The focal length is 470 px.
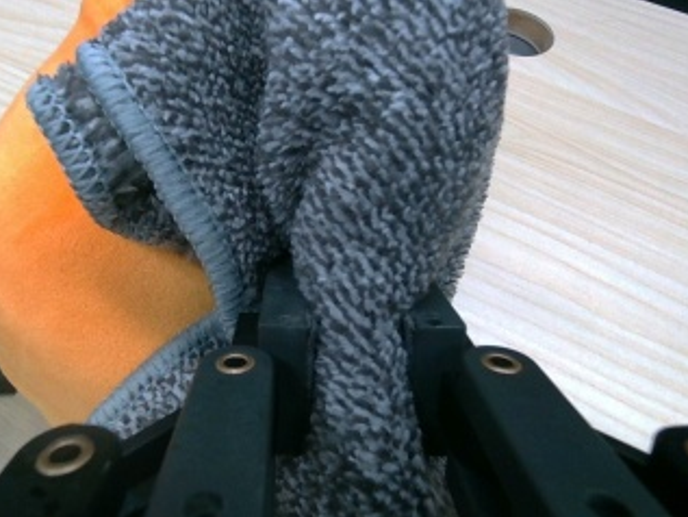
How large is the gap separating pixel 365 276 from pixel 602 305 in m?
0.18

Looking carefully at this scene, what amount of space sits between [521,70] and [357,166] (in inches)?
10.52

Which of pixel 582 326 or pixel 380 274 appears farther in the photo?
pixel 582 326

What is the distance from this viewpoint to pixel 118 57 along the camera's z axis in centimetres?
7.4

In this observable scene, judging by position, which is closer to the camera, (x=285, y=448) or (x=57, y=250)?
(x=285, y=448)

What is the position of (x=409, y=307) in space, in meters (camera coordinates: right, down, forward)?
(0.011, 0.008, 0.081)

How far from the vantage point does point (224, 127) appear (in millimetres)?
81

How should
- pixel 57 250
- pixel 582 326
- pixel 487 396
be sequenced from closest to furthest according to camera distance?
pixel 487 396, pixel 57 250, pixel 582 326

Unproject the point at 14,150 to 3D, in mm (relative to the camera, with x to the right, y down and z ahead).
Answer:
(-77, -25, 103)

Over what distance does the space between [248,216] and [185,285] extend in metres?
0.03

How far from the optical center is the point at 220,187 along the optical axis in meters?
0.08

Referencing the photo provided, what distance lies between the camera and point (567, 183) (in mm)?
257

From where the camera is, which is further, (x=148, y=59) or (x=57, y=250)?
(x=57, y=250)

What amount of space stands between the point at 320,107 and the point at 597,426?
183 mm

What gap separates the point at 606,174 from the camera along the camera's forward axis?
0.26 m

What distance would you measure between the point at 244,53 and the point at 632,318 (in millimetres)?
212

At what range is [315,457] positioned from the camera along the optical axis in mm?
75

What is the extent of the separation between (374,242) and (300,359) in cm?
2.2

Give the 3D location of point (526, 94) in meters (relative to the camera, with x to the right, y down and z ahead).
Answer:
(0.106, -0.097, 0.288)

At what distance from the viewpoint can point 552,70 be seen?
30.2 cm

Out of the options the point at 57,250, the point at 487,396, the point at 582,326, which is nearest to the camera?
the point at 487,396

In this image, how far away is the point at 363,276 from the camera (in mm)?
78

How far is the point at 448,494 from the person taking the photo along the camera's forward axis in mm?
77
